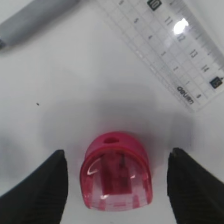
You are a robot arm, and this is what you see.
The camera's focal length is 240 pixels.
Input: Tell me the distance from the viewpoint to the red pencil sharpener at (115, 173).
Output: Its depth is about 12.0 cm.
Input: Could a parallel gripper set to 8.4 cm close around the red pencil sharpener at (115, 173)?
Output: yes
